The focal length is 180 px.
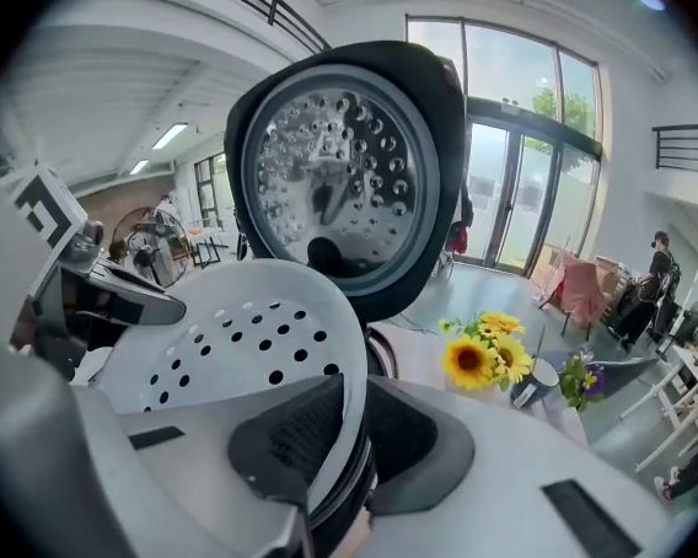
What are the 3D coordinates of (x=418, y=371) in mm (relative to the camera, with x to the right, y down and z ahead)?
(148, 198, 355)

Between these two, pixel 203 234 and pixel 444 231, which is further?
pixel 203 234

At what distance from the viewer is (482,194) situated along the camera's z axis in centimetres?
235.5

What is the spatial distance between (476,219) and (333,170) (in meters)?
3.237

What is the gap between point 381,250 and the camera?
174 mm

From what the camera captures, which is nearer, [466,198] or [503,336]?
[503,336]

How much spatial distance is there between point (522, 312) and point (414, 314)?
1375 millimetres

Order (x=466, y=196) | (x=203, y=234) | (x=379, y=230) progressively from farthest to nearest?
(x=203, y=234), (x=466, y=196), (x=379, y=230)

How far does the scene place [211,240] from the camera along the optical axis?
3.551 m

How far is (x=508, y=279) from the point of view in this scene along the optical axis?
2.377m

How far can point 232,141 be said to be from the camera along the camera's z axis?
17.4 centimetres

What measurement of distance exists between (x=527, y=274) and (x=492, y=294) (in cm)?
128.3

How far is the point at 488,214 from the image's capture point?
2419 millimetres

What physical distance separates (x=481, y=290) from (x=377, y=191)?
2.589m

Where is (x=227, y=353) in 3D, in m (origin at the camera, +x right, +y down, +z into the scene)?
(-0.117, 0.070, 0.154)

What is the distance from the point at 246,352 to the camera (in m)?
0.155

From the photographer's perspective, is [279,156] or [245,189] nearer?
[279,156]

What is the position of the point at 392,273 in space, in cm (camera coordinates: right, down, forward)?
(4.1, -0.5, 17.3)

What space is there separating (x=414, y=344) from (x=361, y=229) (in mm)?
361

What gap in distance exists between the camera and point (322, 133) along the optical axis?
14.4cm

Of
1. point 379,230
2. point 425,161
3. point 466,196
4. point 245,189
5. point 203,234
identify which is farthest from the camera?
point 203,234

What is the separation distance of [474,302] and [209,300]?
2.341 meters

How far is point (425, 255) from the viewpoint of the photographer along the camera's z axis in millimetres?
150
